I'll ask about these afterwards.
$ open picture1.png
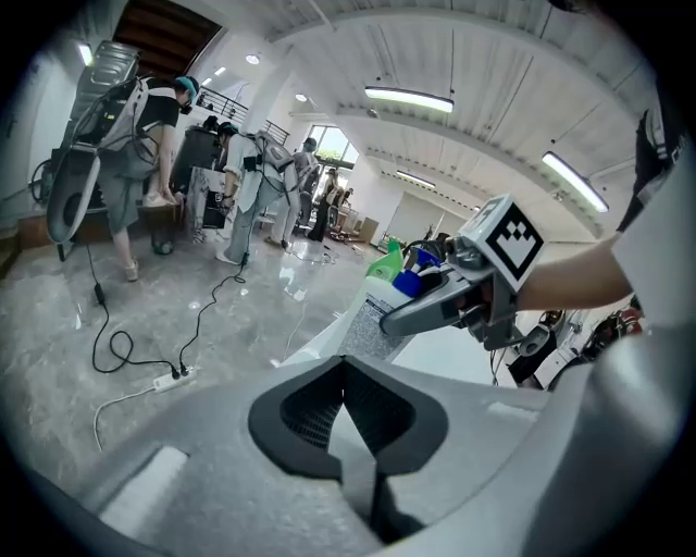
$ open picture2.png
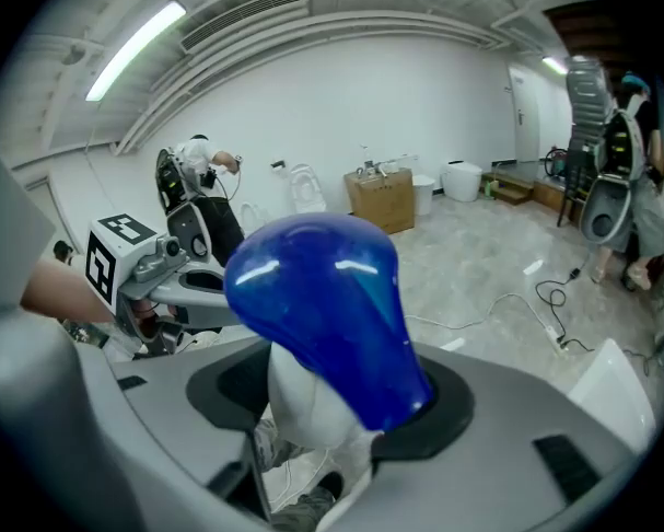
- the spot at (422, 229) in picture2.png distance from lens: 1683 mm
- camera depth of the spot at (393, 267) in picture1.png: 445 mm
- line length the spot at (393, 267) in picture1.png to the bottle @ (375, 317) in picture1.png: 296 mm
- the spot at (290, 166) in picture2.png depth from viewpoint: 1982 mm
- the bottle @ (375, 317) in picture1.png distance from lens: 175 mm
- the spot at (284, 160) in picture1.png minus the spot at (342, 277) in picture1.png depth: -1166 mm
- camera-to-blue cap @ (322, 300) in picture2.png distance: 77 mm
